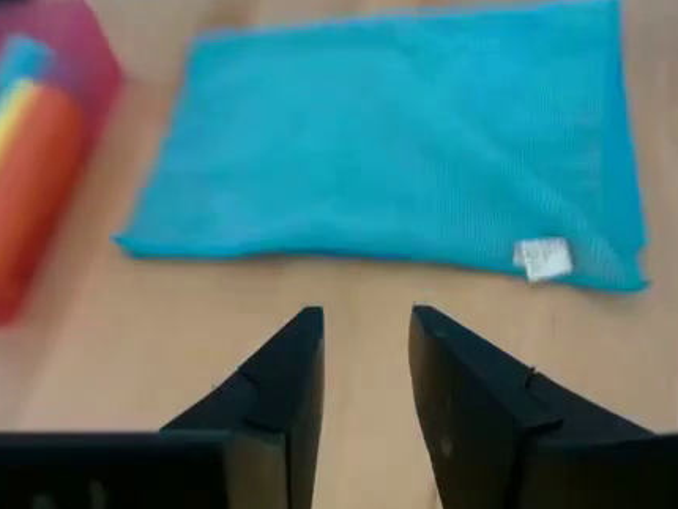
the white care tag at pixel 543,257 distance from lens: 0.256 m
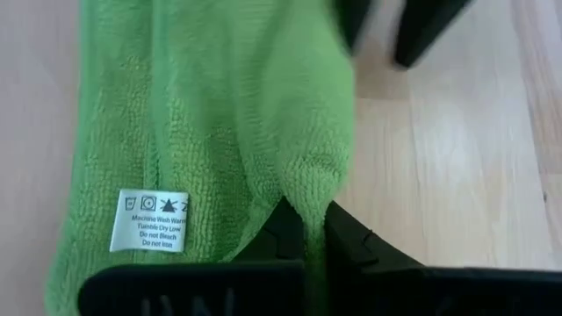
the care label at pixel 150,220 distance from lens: 0.105 m
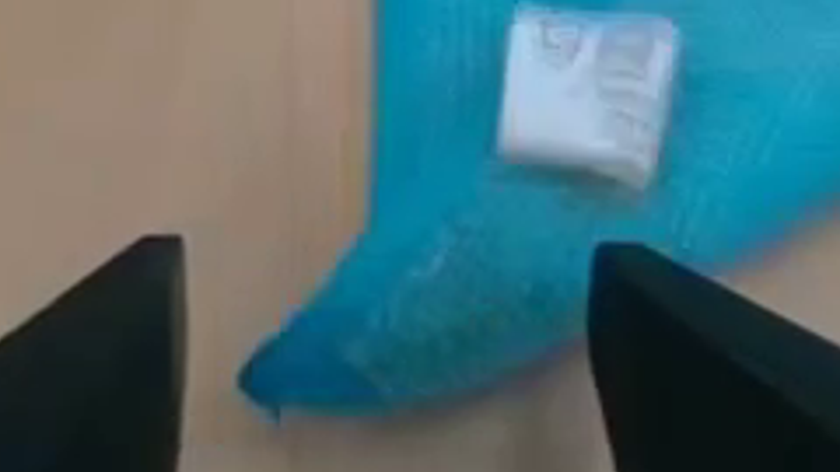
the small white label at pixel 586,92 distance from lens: 0.116 m
